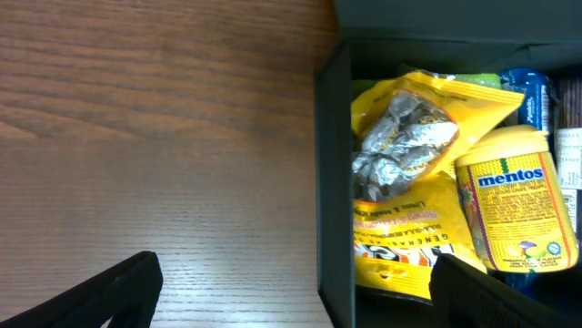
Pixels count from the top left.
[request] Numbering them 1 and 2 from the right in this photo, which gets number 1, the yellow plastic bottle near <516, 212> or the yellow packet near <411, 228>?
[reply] The yellow plastic bottle.
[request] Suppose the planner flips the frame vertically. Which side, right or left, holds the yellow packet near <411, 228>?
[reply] Right.
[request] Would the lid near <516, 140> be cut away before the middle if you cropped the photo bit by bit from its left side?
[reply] No.
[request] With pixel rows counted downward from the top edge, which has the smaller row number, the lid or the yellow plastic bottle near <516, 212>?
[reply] The lid.
